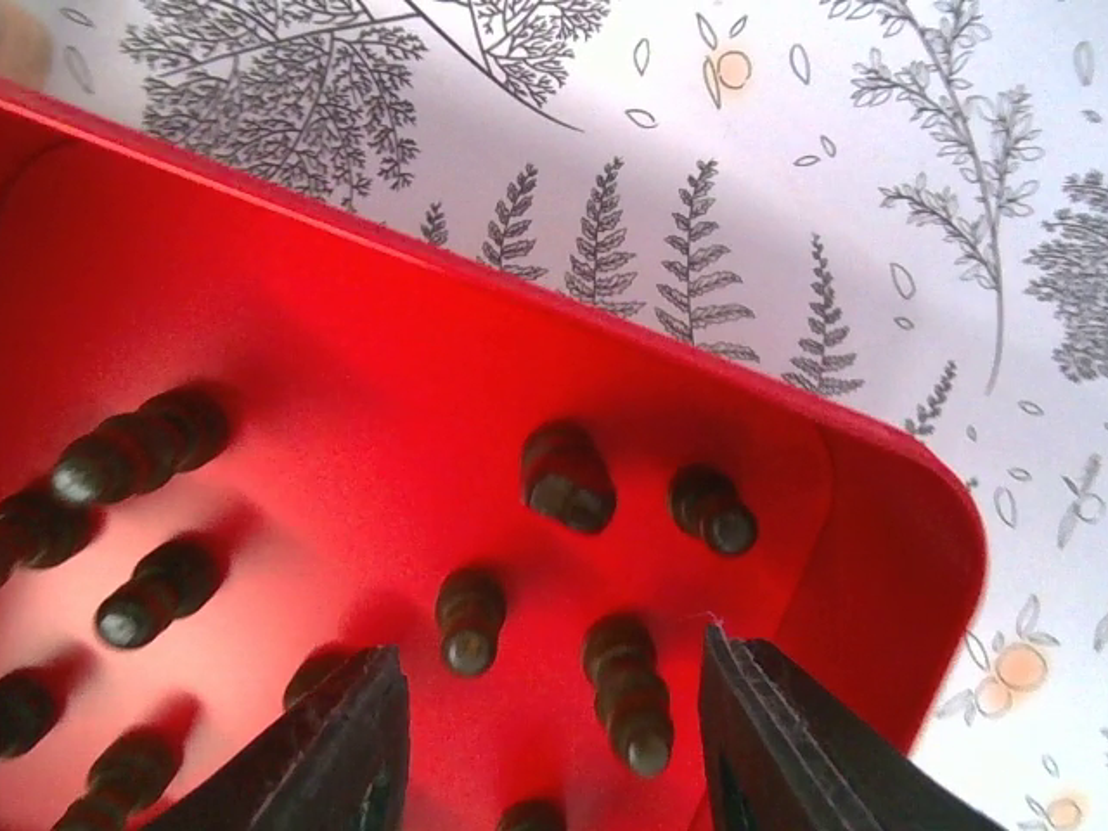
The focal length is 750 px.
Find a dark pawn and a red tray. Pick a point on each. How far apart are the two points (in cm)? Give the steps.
Dark pawn: pixel (172, 584), depth ~ 14.4 cm
Red tray: pixel (64, 269), depth ~ 14.6 cm
Offset across the image ~ 6.6 cm
Depth offset = 14.6 - 14.4 = 0.2 cm
Straight-line distance = sqrt(offset across the image**2 + depth offset**2) = sqrt(6.6**2 + 0.2**2) = 6.6 cm
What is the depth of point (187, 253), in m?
0.15
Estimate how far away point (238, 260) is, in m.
0.15
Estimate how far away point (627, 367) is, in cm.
15.7
